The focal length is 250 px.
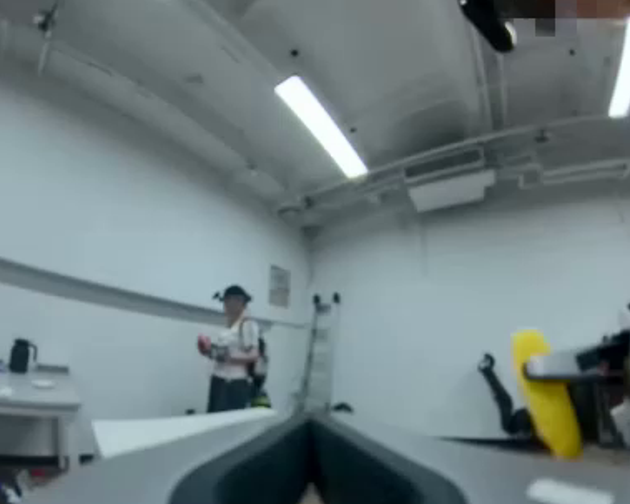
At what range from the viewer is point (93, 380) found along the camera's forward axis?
1.377m

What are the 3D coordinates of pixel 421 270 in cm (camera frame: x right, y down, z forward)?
(137.0, 21.3, 309.8)

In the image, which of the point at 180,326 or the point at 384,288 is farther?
the point at 384,288

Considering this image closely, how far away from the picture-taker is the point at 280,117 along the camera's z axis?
96.57 inches

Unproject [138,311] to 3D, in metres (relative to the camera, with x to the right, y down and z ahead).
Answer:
(-1.521, 0.478, 1.842)

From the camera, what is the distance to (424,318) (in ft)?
9.423

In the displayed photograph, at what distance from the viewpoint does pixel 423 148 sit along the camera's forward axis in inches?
113.18

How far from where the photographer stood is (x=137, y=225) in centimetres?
191.9

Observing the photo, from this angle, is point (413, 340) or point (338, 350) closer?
point (413, 340)

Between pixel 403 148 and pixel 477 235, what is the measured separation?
4.606ft

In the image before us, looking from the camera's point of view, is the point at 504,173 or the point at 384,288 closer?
the point at 504,173

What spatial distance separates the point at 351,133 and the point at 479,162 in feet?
4.601

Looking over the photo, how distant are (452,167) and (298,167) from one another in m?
1.795

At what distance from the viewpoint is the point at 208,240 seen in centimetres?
254.4

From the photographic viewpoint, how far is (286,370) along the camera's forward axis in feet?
10.389

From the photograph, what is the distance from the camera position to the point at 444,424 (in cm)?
228.4

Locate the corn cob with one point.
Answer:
(549, 388)

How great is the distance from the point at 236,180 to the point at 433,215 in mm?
2544
